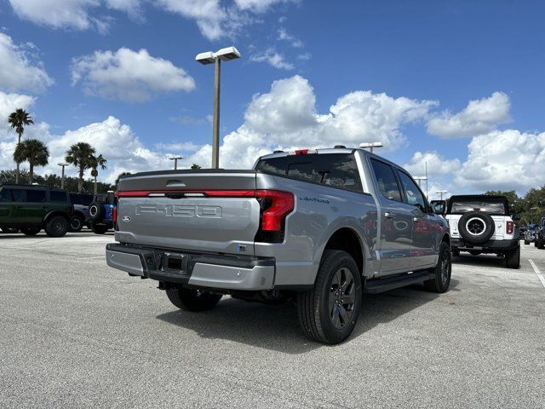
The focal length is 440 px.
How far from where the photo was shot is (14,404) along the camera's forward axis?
2.64 metres

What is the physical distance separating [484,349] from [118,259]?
346 cm

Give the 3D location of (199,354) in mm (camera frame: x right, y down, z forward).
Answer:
(-595, 1221, 3623)

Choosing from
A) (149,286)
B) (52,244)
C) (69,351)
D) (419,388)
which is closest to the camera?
(419,388)

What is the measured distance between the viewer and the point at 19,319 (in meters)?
4.57

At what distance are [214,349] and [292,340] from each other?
0.75 m

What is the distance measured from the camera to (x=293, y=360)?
3.53m

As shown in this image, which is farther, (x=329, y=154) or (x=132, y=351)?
(x=329, y=154)

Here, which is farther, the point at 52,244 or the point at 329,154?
the point at 52,244

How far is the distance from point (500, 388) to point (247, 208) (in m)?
2.19

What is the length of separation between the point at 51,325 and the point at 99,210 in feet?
57.0

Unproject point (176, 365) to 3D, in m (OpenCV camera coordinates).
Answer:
(-0.72, 1.21, 3.35)

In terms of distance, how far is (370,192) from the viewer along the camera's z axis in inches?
190

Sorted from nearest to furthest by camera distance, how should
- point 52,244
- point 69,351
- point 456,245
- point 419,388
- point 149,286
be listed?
point 419,388 < point 69,351 < point 149,286 < point 456,245 < point 52,244

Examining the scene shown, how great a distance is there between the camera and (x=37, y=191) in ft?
56.2

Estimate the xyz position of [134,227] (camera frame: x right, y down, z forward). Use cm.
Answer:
(-132, 22, 424)

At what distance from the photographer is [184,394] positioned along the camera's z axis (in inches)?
111

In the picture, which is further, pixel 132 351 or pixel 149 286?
pixel 149 286

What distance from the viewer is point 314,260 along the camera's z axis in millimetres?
3705

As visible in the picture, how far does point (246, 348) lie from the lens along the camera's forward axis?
3.80 meters

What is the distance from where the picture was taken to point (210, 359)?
3506 mm

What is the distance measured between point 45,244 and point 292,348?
493 inches

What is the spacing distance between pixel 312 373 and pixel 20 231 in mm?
21124
